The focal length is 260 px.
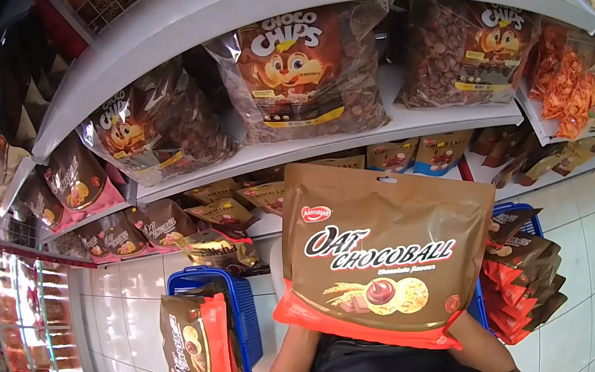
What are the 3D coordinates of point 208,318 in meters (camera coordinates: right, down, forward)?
(-0.255, 0.349, 0.594)

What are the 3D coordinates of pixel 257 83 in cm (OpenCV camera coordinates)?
(-5.3, -12.7, 29.6)

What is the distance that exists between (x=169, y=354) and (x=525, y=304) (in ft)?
3.524

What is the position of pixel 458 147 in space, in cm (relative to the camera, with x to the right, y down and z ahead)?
(48.6, -12.8, 66.2)

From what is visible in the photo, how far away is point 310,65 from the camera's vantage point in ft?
0.877

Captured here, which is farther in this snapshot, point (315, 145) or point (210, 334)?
point (210, 334)

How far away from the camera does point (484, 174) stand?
0.754m

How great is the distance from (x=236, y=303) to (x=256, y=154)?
494mm

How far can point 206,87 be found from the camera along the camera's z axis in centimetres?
45.2

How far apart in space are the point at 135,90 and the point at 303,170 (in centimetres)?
28.1

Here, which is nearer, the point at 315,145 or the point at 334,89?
the point at 334,89

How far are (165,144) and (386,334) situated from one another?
1.446 ft

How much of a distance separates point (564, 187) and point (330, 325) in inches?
52.66

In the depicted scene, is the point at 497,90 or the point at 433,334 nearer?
the point at 433,334

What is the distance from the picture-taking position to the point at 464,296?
0.269 m

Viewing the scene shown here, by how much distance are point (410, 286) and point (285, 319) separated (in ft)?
0.682

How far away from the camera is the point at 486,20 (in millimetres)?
214

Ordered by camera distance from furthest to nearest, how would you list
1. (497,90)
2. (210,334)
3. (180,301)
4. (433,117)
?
(180,301), (210,334), (433,117), (497,90)

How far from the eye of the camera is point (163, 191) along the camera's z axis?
20.41 inches

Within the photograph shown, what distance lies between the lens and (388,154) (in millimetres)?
705

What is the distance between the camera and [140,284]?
2.103m

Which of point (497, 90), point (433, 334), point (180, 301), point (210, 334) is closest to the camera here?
point (433, 334)

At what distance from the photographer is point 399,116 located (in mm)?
430
